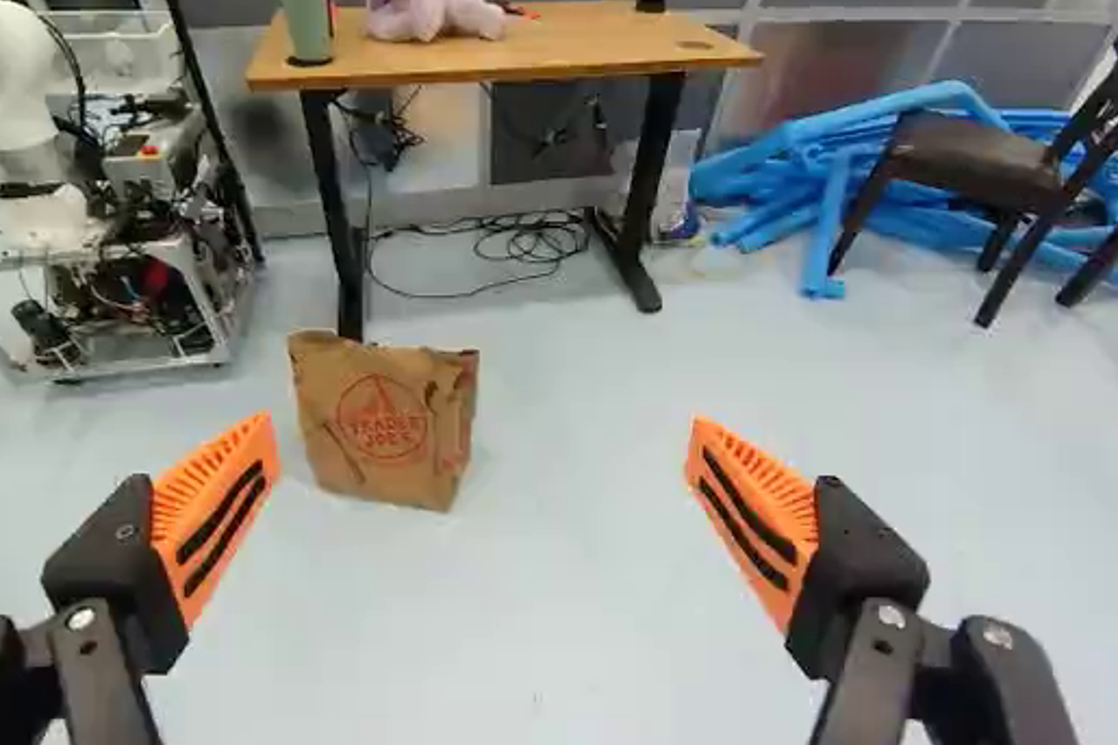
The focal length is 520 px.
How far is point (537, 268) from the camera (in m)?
1.681
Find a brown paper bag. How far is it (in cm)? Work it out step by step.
Position in the image: (387, 420)
Opposite edges: (299, 412), (471, 432)
Apparent span = √((471 − 299)² + (432 − 412)²) = 173 px
Actual span ≈ 34.0 cm
Depth = focal length × actual span / apparent span = 520 × 34.0 / 173 = 102.2 cm
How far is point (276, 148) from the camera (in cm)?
162.1
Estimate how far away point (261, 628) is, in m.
0.894
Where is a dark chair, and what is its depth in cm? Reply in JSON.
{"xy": [969, 168], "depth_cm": 133.8}
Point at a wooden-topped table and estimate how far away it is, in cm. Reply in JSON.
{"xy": [582, 44], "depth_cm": 113.8}
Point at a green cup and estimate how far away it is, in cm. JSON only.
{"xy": [305, 3], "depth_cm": 98.0}
